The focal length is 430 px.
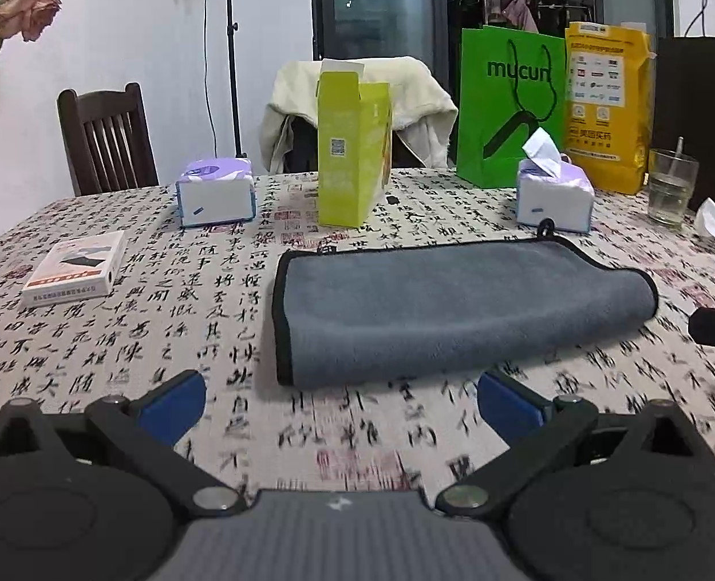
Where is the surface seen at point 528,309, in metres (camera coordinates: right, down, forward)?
(0.119, 0.014, 0.282)

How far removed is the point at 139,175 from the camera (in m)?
1.104

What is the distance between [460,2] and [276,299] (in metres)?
3.036

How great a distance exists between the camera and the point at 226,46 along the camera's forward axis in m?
1.554

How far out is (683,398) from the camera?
22.1cm

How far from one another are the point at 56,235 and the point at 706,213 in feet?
3.111

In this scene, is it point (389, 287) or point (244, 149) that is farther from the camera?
point (244, 149)

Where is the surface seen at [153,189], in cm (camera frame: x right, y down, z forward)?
(-38.9, -18.9, 73.4)

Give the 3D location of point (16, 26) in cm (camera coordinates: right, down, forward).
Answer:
(-35.3, -27.0, 27.1)

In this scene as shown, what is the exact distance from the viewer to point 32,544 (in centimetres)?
3.8

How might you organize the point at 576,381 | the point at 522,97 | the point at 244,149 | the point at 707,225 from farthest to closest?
the point at 244,149
the point at 522,97
the point at 707,225
the point at 576,381

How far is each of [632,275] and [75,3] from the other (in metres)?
1.194

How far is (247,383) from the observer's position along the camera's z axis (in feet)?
0.855

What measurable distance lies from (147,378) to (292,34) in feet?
6.316

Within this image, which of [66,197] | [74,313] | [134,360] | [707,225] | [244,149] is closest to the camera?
[134,360]

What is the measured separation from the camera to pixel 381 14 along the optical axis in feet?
6.095

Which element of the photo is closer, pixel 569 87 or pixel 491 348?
pixel 491 348

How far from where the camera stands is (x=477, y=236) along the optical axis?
481mm

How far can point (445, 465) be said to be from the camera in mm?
202

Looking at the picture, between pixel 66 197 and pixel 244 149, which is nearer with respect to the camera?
pixel 66 197

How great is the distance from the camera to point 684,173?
0.472 metres

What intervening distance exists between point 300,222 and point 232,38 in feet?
4.842

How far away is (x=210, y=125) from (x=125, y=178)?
80.3cm
